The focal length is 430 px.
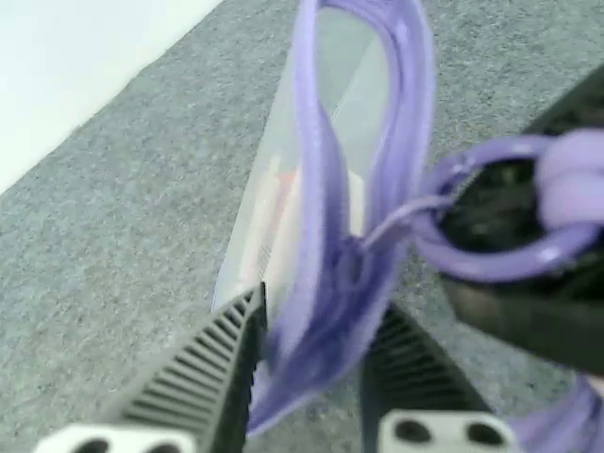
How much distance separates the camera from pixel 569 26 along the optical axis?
1.201 ft

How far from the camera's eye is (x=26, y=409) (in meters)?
0.28

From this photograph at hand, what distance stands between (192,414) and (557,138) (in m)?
0.08

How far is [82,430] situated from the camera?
7.1 centimetres

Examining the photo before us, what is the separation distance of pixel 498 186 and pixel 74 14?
479 mm

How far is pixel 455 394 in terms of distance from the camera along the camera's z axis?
0.09 meters

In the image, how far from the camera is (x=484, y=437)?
2.97 inches

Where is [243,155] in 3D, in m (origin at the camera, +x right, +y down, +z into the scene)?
(-0.049, -0.063, 0.371)

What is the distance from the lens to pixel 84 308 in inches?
12.56

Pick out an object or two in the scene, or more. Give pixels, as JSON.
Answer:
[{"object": "pouch", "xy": [331, 142]}]

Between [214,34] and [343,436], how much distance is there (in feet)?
1.47

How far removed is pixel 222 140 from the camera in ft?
1.28

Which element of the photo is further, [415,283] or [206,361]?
[415,283]

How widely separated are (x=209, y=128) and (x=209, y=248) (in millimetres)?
137

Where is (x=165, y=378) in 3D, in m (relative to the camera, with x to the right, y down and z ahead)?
(-0.028, 0.032, 0.090)

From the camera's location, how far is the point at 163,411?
0.266 feet

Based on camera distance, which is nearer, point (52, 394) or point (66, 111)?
point (52, 394)

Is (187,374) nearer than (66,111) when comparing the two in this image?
Yes
